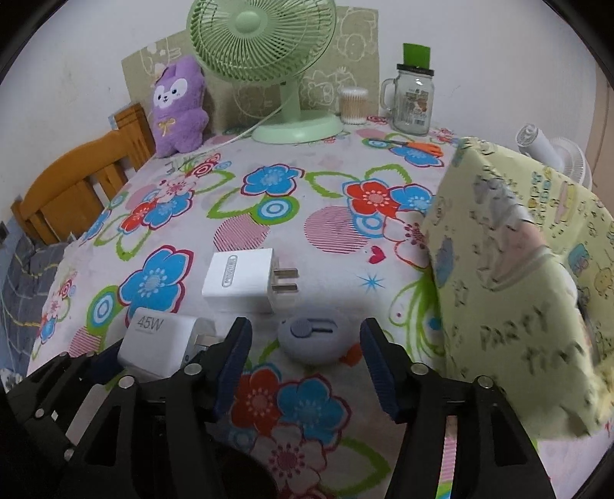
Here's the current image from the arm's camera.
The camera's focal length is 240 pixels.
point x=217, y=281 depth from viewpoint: 15 cm.
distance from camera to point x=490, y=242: 8 cm.
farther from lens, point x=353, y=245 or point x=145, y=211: Point x=145, y=211.
